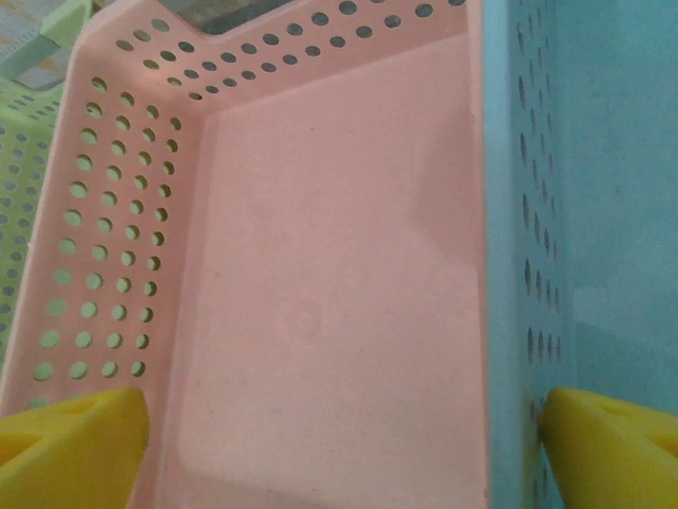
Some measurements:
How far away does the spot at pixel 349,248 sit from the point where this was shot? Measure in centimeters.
Roughly 18.0 centimetres

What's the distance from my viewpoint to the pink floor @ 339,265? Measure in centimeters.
Roughly 18.1 centimetres

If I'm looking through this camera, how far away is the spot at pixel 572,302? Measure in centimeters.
Roughly 13.9 centimetres

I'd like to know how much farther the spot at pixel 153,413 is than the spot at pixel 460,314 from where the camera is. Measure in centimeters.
Roughly 6.5 centimetres

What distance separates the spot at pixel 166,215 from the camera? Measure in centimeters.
Roughly 22.5 centimetres

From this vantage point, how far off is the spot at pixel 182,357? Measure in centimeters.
Roughly 22.2 centimetres

